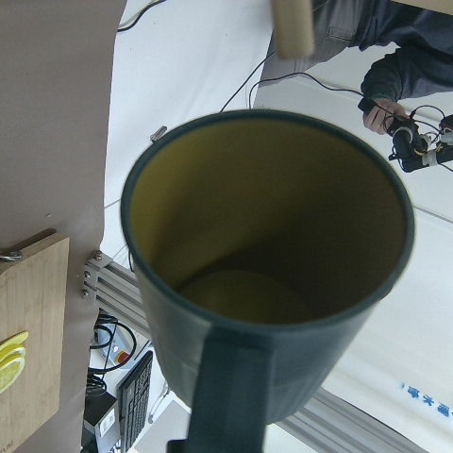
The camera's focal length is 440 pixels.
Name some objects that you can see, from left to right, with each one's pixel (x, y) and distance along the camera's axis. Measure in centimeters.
black box: [101, 430]; 105.3 cm
black keyboard: [133, 392]; 125.7 cm

